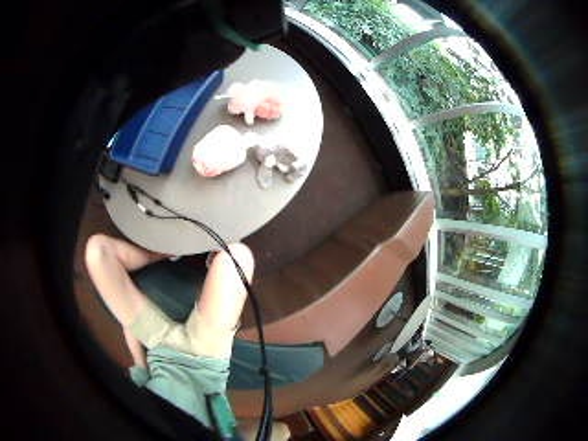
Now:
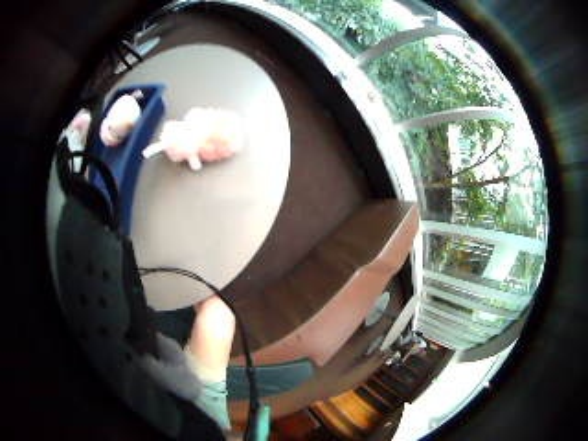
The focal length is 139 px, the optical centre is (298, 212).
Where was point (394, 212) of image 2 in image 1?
[410, 199]
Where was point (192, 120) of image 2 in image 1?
[252, 85]
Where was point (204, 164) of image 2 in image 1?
[255, 121]
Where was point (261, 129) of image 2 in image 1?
[301, 105]
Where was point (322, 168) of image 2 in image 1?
[343, 157]
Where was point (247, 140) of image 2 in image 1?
[290, 111]
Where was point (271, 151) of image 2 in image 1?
[308, 121]
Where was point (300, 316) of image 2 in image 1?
[317, 290]
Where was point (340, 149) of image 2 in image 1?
[360, 143]
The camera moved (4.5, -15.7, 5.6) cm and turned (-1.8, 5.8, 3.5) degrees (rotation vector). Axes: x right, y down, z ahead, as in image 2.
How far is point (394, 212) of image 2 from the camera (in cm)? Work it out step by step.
Match in image 1: (410, 199)
Lens distortion: too large to triangulate
Depth by eye ≈ 83.4 cm
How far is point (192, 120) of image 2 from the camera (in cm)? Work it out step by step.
Match in image 1: (252, 85)
Lens distortion: too large to triangulate
Depth by eye ≈ 20.1 cm
